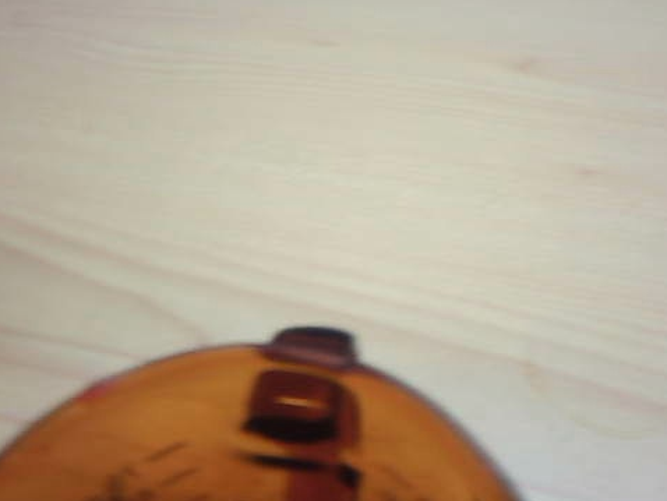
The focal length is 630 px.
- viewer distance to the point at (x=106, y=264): 189 millimetres.
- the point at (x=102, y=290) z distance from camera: 180 millimetres.
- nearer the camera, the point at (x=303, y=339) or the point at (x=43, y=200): The point at (x=303, y=339).
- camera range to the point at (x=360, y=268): 183 millimetres.
